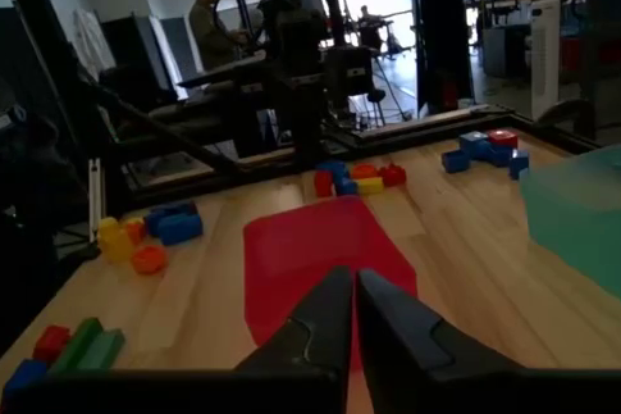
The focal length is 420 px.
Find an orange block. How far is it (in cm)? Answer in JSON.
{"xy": [149, 260], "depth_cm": 52.7}
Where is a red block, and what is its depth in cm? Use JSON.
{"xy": [51, 342], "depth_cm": 38.1}
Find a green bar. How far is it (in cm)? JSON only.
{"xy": [88, 330], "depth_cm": 39.8}
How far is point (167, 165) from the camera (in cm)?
94.1
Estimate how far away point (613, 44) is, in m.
2.954
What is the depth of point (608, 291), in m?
0.331
